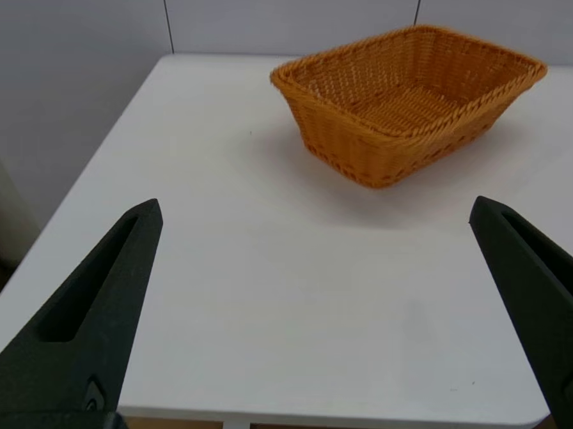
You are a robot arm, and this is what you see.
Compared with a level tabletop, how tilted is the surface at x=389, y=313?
0 deg
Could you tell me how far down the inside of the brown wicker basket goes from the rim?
3.3 inches
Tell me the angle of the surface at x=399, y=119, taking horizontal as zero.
1 deg
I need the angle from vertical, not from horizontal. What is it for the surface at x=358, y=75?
9 deg
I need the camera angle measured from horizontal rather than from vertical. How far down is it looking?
42 deg
